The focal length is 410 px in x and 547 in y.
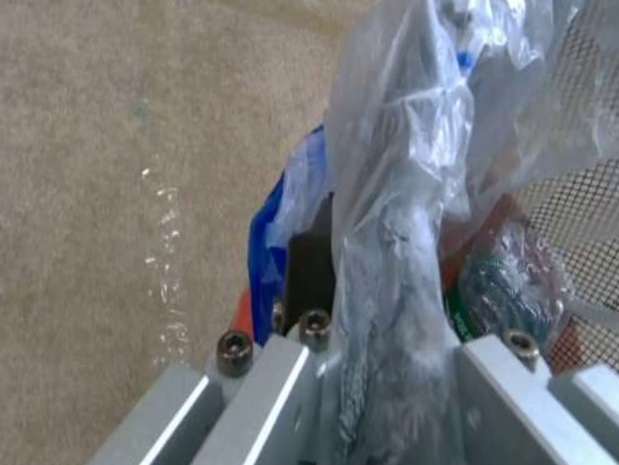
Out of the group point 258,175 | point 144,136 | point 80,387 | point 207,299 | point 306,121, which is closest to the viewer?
point 80,387

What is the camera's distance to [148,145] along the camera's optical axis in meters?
0.511

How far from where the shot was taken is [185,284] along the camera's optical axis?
1.529 feet

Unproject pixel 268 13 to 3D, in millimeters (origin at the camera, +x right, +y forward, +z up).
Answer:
(-72, 710, 288)

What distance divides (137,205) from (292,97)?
282 mm

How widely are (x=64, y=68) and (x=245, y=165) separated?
0.242m

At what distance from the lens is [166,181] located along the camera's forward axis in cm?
50.4

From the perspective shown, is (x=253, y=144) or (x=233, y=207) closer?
(x=233, y=207)

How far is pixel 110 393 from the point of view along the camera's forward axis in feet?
1.303

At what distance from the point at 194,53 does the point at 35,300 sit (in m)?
0.336

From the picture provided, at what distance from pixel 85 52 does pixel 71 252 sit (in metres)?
0.218

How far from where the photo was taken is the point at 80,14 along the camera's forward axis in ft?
1.787

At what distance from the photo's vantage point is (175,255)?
0.473 metres

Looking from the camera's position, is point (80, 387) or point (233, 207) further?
point (233, 207)

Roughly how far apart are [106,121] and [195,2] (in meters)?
0.233

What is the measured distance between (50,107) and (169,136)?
0.136m

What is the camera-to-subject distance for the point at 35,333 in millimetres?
390

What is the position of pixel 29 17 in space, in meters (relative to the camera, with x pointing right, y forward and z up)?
(-0.358, 0.511, 0.205)

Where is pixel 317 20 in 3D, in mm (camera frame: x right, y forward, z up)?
(16, 763, 300)

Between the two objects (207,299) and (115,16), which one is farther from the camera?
(115,16)

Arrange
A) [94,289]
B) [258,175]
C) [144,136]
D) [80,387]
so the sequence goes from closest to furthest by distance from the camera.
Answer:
[80,387] < [94,289] < [144,136] < [258,175]

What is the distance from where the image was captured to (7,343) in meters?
0.378

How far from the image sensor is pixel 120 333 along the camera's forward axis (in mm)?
419
